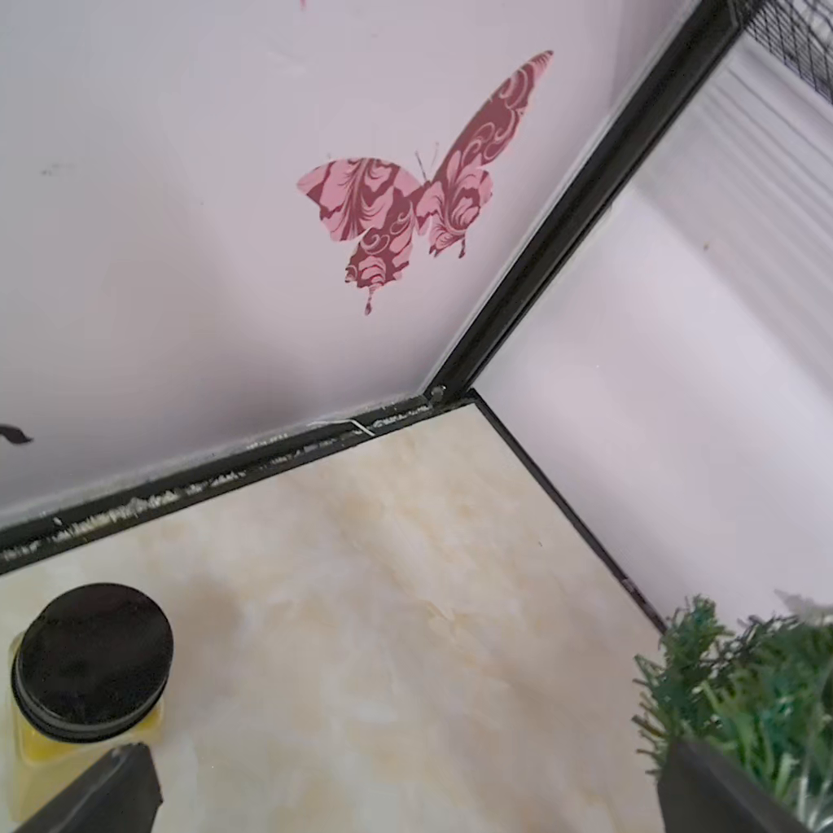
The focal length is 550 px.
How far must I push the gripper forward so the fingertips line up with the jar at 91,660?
roughly 0.059 metres

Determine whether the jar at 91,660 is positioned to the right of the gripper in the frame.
no

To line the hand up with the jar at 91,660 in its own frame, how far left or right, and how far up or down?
0.093 metres left; 0.033 metres down

